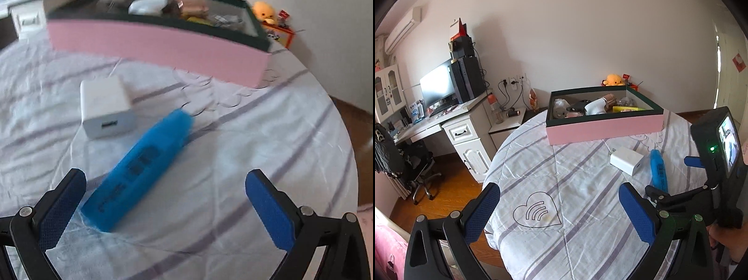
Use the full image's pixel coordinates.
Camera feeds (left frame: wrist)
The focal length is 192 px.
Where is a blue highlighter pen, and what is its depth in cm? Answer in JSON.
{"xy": [138, 171], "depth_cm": 11.0}
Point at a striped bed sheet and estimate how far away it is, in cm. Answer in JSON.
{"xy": [199, 215], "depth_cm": 10.5}
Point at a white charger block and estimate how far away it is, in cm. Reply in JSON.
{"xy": [106, 106], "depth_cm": 13.5}
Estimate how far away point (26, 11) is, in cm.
73.1
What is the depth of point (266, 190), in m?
0.082
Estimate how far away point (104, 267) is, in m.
0.078
